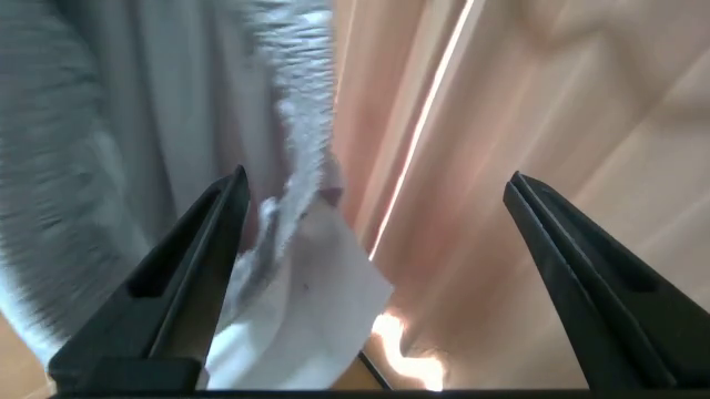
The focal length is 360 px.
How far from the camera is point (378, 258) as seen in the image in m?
1.024

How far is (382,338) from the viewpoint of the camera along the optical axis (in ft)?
3.732

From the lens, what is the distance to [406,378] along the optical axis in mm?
1062
